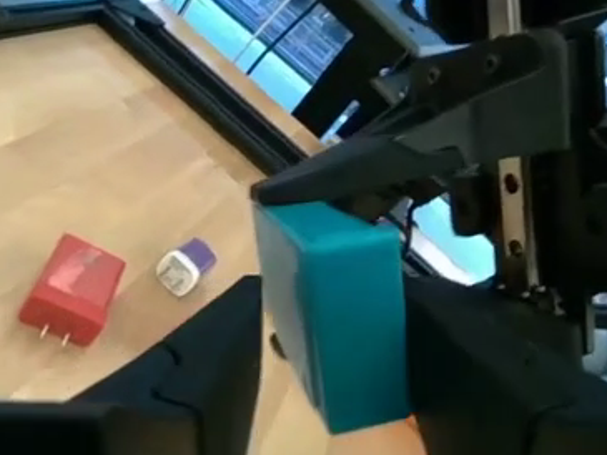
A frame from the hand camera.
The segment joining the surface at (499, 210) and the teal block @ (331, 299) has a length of nine centimetres.
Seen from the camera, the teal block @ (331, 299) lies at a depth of nine centimetres.
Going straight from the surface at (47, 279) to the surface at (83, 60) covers thirty-one centimetres.
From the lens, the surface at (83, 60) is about fifty-three centimetres away.
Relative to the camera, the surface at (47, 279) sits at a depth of thirty-two centimetres.
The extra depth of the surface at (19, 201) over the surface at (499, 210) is twenty-one centimetres.
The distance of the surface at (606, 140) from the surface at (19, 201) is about thirty-six centimetres.
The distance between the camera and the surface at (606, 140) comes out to fifteen centimetres.
